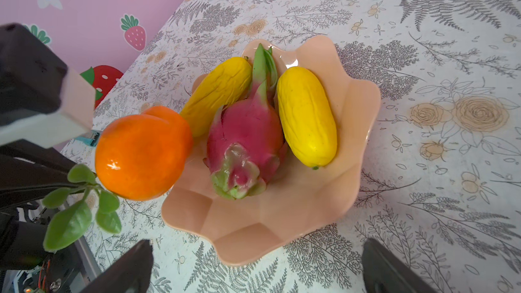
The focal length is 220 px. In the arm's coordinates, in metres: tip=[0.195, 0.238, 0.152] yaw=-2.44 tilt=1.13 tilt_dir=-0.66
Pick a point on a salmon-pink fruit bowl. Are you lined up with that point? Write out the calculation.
Salmon-pink fruit bowl: pixel (249, 226)
Spot straight below the gripper: (318, 272)
Gap right in the image ~ -0.056 m
Gap up in the image ~ 0.036 m
Image right, in the arm's axes = (cos(yaw), sin(yaw)) = (cos(-2.44), sin(-2.44)) = (-0.764, -0.645)
Image up, in the arm's axes = (-sin(yaw), cos(yaw)) = (0.645, -0.764)
Move = gap right * image right + gap up * image up = -0.056 * (-0.764, -0.645) + 0.036 * (0.645, -0.764) = (0.066, 0.009) m
Target = tip + move = (0.195, 0.238) + (0.066, 0.009) = (0.261, 0.247) m
Distance to move = sqrt(0.066**2 + 0.009**2) = 0.067 m
Lined up (within 0.02 m)? 0.067 >= 0.02, so no
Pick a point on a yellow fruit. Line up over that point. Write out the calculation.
Yellow fruit: pixel (304, 110)
Spot straight below the gripper: (318, 272)
Gap right in the image ~ 0.022 m (as if seen from straight overhead; perspective puts the point's pixel left of the landing spot)
Gap up in the image ~ 0.119 m
Image right, in the arm's axes = (cos(yaw), sin(yaw)) = (cos(-2.44), sin(-2.44)) = (-0.764, -0.645)
Image up, in the arm's axes = (-sin(yaw), cos(yaw)) = (0.645, -0.764)
Move = gap right * image right + gap up * image up = 0.022 * (-0.764, -0.645) + 0.119 * (0.645, -0.764) = (0.060, -0.105) m
Target = tip + move = (0.195, 0.238) + (0.060, -0.105) = (0.255, 0.133) m
Distance to move = sqrt(0.060**2 + (-0.105)**2) = 0.121 m
Lined up before moving (within 0.02 m)? 0.121 >= 0.02, so no
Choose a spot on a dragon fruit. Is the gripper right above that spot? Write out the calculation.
Dragon fruit: pixel (247, 146)
Spot straight below the gripper: (318, 272)
Gap right in the image ~ -0.035 m
Gap up in the image ~ 0.091 m
Image right, in the arm's axes = (cos(yaw), sin(yaw)) = (cos(-2.44), sin(-2.44)) = (-0.764, -0.645)
Image up, in the arm's axes = (-sin(yaw), cos(yaw)) = (0.645, -0.764)
Move = gap right * image right + gap up * image up = -0.035 * (-0.764, -0.645) + 0.091 * (0.645, -0.764) = (0.085, -0.047) m
Target = tip + move = (0.195, 0.238) + (0.085, -0.047) = (0.280, 0.191) m
Distance to move = sqrt(0.085**2 + (-0.047)**2) = 0.097 m
Lined up (within 0.02 m)? 0.097 >= 0.02, so no
